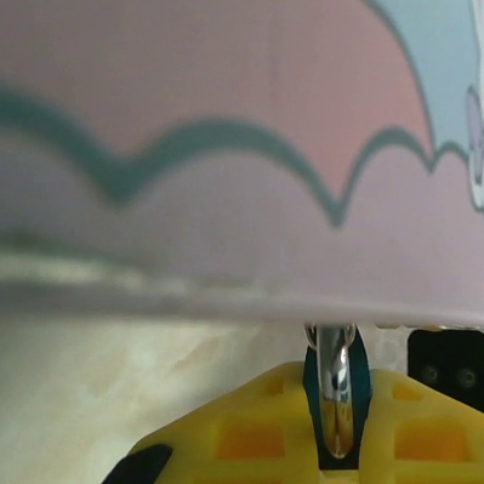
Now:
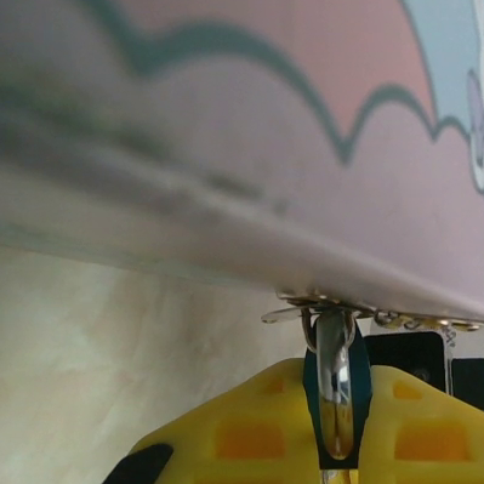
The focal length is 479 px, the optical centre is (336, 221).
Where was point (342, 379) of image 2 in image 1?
moved
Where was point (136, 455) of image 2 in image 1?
on the gripper
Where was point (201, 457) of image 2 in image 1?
on the gripper
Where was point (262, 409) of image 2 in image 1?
on the gripper
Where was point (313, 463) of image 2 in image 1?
on the gripper
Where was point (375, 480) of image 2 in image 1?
on the gripper
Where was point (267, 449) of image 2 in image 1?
on the gripper
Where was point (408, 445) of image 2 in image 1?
on the gripper
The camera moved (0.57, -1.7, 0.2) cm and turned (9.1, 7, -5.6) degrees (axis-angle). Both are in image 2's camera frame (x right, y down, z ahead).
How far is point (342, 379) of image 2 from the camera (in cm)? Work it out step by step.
In image 1: it moved, so can't triangulate
Estimated depth ≈ 7.4 cm
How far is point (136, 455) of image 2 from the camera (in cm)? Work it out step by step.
In image 1: it moves with the camera, so can't triangulate
Estimated depth ≈ 6.2 cm
